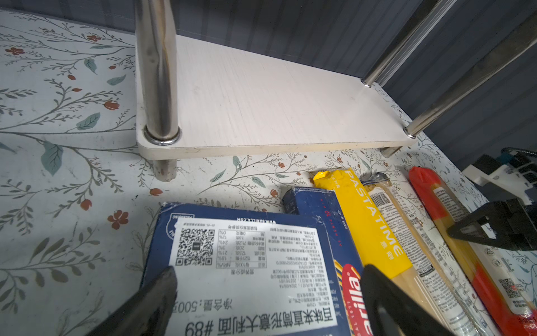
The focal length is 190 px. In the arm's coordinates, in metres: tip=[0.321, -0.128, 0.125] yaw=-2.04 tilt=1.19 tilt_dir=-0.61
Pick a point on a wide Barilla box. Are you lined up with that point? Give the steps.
Wide Barilla box: at (252, 263)
Going straight down, the gripper lands at: (247, 291)
Offset right in the picture: about 0.003 m
Offset up in the picture: about 0.015 m
Picture right, in the arm's axes = (cos(yaw), sin(yaw)) = (cos(-2.04), sin(-2.04)) = (-0.452, -0.892)
Picture up, in the arm's axes = (-sin(yaw), cos(yaw)) = (0.892, -0.452)
Move = offset right * picture right + offset up * picture up = 0.003 * (-0.452, -0.892) + 0.015 * (0.892, -0.452) = (0.012, -0.009) m
Target = tip + move = (0.321, -0.128) + (0.012, -0.009) = (0.333, -0.137) m
Distance to move = sqrt(0.012^2 + (-0.009)^2) = 0.015 m
Lined up (within 0.02 m)? 0.015 < 0.02, so yes
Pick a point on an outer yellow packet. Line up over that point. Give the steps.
Outer yellow packet: at (379, 249)
Going straight down, the gripper lands at: (247, 291)
Offset right in the picture: about 0.188 m
Offset up in the picture: about 0.059 m
Picture right, in the arm's axes = (cos(yaw), sin(yaw)) = (cos(-2.04), sin(-2.04)) = (-0.452, -0.892)
Picture up, in the arm's axes = (-sin(yaw), cos(yaw)) = (0.892, -0.452)
Move = offset right * picture right + offset up * picture up = 0.188 * (-0.452, -0.892) + 0.059 * (0.892, -0.452) = (-0.032, -0.194) m
Target = tip + move = (0.321, -0.128) + (-0.032, -0.194) = (0.289, -0.322) m
Distance to move = sqrt((-0.032)^2 + (-0.194)^2) = 0.197 m
Lined up to begin with (within 0.02 m)? 0.197 >= 0.02, so no
